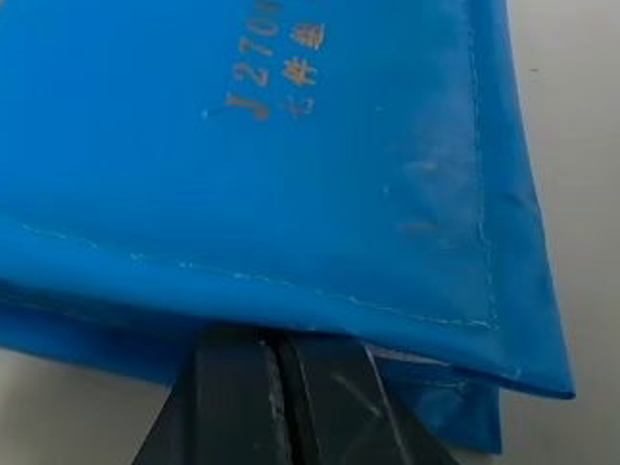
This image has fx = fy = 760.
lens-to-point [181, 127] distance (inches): 3.9
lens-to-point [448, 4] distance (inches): 5.4
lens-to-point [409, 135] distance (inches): 4.4
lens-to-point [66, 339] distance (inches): 3.7
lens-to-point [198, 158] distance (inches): 3.8
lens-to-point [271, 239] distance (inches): 3.6
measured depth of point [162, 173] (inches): 3.7
